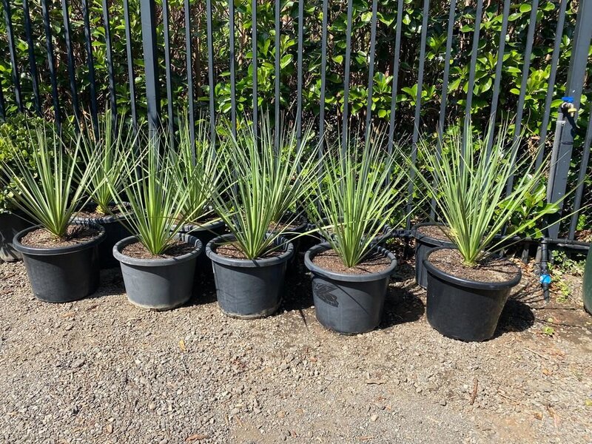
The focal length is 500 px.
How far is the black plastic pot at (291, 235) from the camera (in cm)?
350.0
